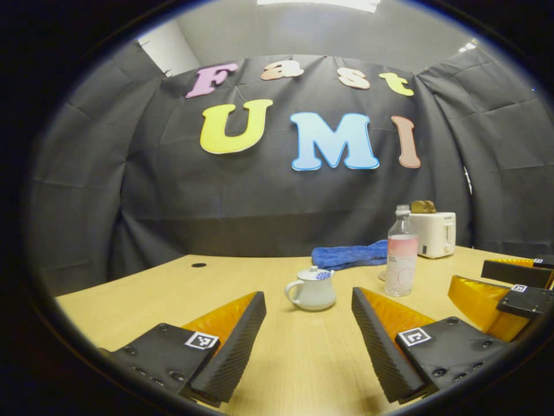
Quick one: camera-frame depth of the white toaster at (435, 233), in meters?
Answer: Around 0.440 meters.
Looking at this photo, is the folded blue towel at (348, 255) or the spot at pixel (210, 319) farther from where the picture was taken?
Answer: The folded blue towel at (348, 255) is further away.
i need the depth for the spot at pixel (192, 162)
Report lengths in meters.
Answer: Close to 0.807 meters.
